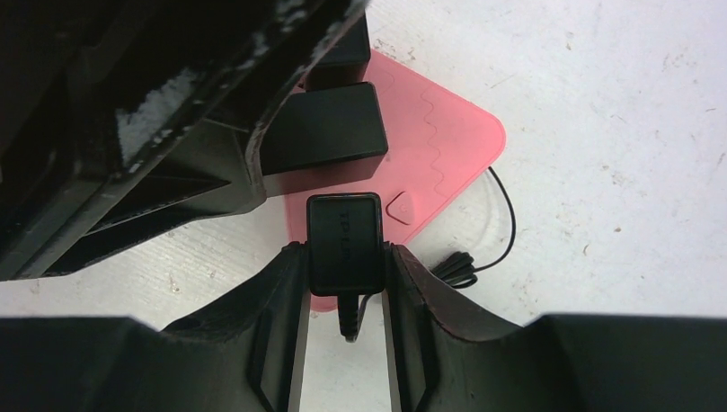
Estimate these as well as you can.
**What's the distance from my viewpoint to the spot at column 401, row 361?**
Depth: 4.0 inches.

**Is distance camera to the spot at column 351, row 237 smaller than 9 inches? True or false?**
true

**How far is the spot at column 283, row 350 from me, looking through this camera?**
Approximately 3.8 inches.

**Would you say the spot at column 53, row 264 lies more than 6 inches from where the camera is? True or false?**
false

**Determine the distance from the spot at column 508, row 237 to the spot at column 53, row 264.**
It's about 9.5 inches.

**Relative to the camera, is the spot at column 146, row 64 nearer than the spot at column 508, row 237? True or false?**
true

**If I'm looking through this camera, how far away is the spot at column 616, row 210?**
Maybe 10.9 inches.

